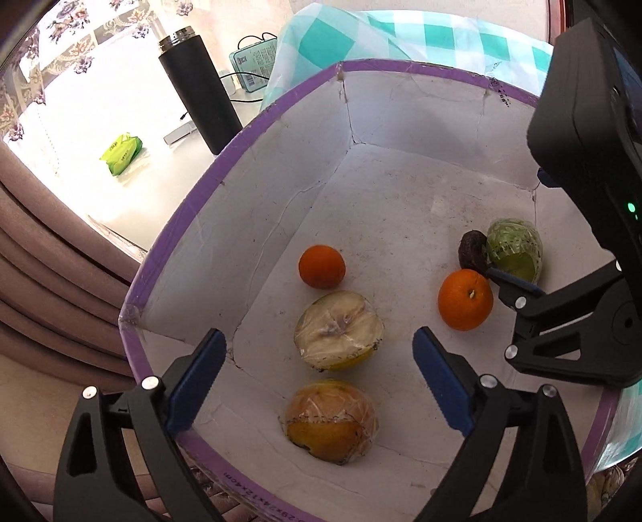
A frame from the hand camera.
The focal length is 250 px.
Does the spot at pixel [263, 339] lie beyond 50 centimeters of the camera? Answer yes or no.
no
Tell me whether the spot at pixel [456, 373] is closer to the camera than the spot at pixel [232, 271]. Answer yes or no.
yes
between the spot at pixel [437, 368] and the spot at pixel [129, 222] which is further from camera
the spot at pixel [129, 222]
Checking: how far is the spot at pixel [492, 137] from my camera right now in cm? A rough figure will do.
approximately 19 centimeters
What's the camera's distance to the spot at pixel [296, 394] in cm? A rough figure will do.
approximately 14 centimeters
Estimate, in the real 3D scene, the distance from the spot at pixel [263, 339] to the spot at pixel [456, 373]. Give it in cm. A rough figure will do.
approximately 17 centimeters
